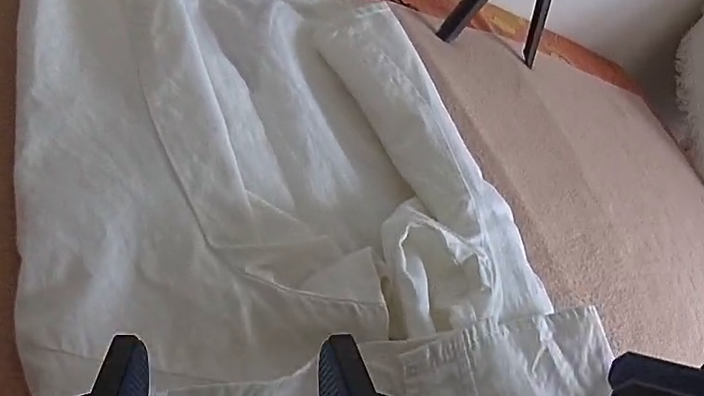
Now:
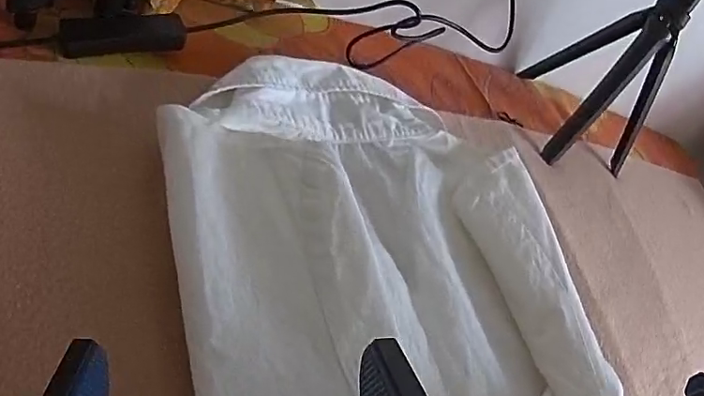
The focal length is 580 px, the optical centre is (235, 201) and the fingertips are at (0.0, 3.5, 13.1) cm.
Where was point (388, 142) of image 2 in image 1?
out of view
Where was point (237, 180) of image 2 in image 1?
out of view
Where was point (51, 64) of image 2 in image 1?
out of view
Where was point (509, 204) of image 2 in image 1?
[370, 37]
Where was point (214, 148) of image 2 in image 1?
out of view
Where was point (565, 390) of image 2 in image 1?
[428, 189]
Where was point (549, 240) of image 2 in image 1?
[414, 68]
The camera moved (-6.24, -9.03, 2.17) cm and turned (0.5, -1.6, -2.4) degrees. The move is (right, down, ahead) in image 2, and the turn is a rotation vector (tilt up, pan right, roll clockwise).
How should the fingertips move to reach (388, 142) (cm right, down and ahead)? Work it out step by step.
Same point in image 1: out of view, so can't triangulate
Estimated depth ≈ 31.3 cm
Right of the camera ≈ 8.5 cm
Down from the camera ≈ -3.3 cm
From the fingertips = (right, down, depth) − fingertips = (8.5, -3.3, 31.3) − (0.0, 3.5, 13.1) = (8.5, -6.8, 18.2) cm
Between the fingers? no
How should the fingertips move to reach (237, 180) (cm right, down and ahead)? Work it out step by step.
Same point in image 1: out of view, so can't triangulate
Estimated depth ≈ 24.3 cm
Right of the camera = (x − centre x) × depth / focal length = (237 − 235) × 24.3 / 580 = 0.1 cm
Down from the camera = (y − centre y) × depth / focal length = (180 − 201) × 24.3 / 580 = -0.9 cm
From the fingertips = (right, down, depth) − fingertips = (0.1, -0.9, 24.3) − (0.0, 3.5, 13.1) = (0.1, -4.4, 11.2) cm
Between the fingers? no
